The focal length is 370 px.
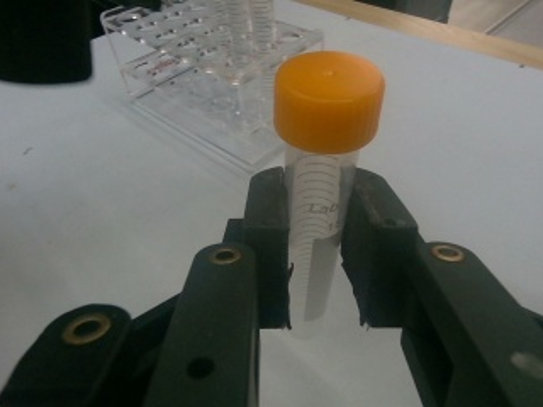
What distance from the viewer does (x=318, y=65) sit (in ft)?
0.20

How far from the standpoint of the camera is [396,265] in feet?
0.24

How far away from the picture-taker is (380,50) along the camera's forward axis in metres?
0.38

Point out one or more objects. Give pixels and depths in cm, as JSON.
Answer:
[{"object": "upright tube", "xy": [324, 178], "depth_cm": 6.8}]

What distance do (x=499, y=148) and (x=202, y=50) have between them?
222 millimetres

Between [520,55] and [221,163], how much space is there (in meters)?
0.36

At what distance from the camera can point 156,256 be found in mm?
218

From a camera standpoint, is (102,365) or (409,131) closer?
(102,365)

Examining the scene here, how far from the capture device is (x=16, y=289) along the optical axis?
0.21 meters

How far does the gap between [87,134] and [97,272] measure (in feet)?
0.47

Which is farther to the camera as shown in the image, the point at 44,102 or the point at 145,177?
the point at 44,102

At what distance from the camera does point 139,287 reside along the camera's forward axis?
20.4 cm

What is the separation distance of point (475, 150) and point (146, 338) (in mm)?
271

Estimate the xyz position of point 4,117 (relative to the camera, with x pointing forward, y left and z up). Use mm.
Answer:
(329, 232, 75)

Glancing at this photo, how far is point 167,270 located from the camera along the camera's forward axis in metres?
0.21

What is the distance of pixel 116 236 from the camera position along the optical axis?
0.23 meters

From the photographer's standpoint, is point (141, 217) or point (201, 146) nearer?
point (141, 217)

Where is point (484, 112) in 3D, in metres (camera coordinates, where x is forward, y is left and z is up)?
(0.292, -0.174, 0.074)
